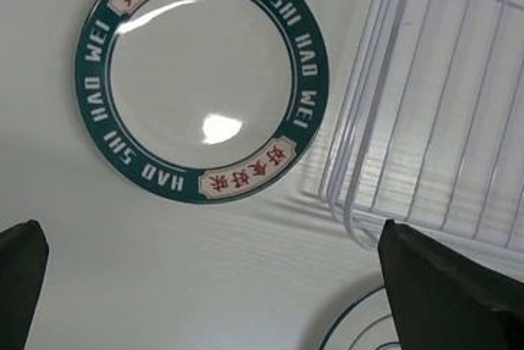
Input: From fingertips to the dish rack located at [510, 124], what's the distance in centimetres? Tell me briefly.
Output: roughly 39.5 cm
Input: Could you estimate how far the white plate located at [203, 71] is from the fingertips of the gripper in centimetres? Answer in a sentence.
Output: The fingertips are 27.3 cm from the white plate located at [203, 71].
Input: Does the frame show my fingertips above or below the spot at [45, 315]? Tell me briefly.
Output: In the frame, the fingertips are above the spot at [45, 315].
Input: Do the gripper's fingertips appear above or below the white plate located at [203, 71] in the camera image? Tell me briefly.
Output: The gripper's fingertips appear below the white plate located at [203, 71] in the camera image.
